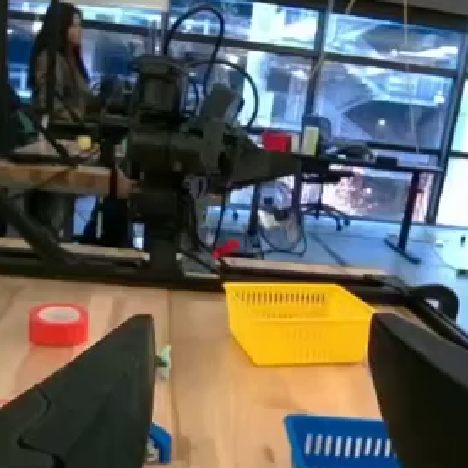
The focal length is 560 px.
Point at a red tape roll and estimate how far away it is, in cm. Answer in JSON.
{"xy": [59, 320], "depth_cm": 55.9}
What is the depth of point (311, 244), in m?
3.88
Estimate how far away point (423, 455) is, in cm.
9.4
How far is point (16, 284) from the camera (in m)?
0.70
